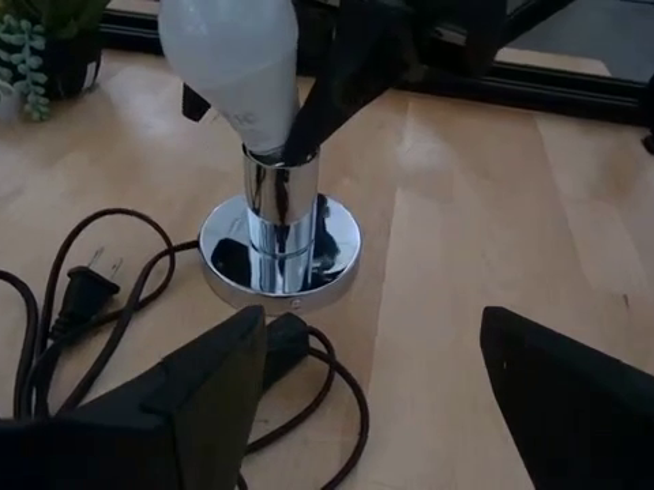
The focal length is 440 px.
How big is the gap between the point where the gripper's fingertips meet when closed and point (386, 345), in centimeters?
13.6

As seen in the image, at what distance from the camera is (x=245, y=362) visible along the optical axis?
0.088 meters

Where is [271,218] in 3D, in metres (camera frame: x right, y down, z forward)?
(-0.030, -0.015, 0.243)

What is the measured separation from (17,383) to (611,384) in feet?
0.778

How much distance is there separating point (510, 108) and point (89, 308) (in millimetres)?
440

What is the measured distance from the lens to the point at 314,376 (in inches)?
8.60

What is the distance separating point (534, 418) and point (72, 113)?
437 mm

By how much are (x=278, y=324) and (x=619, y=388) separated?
16.9 centimetres

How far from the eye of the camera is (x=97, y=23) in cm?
39.0

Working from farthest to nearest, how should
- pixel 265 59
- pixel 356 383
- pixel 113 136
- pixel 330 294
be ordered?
pixel 113 136
pixel 330 294
pixel 356 383
pixel 265 59

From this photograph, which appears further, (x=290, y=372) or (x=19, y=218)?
(x=19, y=218)

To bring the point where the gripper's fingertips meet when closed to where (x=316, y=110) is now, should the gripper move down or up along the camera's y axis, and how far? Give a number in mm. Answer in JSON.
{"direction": "up", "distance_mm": 83}

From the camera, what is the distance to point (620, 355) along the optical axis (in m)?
0.243

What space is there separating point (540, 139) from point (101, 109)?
417 millimetres

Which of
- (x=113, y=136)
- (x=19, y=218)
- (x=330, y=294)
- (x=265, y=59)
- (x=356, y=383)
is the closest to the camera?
(x=265, y=59)

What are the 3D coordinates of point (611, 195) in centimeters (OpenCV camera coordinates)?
(23.5, -4.1, 35.9)

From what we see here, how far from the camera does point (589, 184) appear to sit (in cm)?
37.1

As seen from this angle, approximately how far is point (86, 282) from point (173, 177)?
12.7 cm

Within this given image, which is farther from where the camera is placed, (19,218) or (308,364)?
(19,218)

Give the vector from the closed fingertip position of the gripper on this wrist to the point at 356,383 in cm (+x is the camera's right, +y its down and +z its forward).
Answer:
(0.3, 4.8, 10.6)

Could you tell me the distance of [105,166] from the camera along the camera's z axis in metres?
0.342

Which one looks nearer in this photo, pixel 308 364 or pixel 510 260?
pixel 308 364

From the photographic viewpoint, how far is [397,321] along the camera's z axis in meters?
0.251

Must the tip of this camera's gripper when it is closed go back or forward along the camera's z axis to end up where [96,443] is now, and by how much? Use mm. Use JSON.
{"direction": "back", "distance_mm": 66}

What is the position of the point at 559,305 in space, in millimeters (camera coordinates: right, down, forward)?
(143, 37, 268)

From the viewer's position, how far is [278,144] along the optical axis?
21.7 cm

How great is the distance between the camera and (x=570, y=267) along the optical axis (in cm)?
29.4
